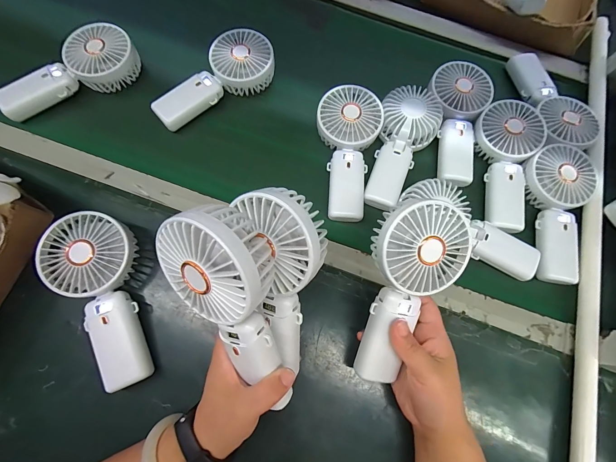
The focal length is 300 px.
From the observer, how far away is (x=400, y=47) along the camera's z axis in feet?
1.66

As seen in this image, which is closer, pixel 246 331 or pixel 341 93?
pixel 246 331

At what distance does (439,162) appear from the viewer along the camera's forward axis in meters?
0.42

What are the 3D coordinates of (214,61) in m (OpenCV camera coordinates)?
(-0.128, -0.232, 0.415)

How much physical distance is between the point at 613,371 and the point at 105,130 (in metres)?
0.76

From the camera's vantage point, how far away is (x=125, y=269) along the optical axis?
1.048 ft

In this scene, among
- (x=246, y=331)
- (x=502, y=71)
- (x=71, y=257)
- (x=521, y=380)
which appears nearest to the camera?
(x=246, y=331)

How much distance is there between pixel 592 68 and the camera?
1.582 feet

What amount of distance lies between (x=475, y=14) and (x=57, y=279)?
2.269 ft

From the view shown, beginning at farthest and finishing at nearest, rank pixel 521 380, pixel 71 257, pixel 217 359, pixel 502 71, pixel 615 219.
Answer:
pixel 502 71 → pixel 615 219 → pixel 521 380 → pixel 71 257 → pixel 217 359

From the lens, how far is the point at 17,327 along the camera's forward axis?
323mm

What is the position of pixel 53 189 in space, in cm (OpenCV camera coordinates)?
(-30.5, -5.0, 36.2)

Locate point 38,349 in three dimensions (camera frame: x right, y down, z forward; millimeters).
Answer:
(-286, 126, 321)

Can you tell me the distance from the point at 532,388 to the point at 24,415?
1.773 ft

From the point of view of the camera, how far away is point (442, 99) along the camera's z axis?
16.76 inches

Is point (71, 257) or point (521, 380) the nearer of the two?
point (71, 257)

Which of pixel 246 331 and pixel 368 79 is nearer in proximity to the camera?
pixel 246 331

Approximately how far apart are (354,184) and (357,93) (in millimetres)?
127

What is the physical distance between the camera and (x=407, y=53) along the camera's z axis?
50.8 cm

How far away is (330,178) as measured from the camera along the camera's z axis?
1.306 feet

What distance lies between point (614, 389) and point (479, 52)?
0.51 meters

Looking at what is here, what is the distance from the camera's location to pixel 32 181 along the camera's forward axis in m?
0.38

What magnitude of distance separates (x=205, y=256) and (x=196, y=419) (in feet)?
0.49
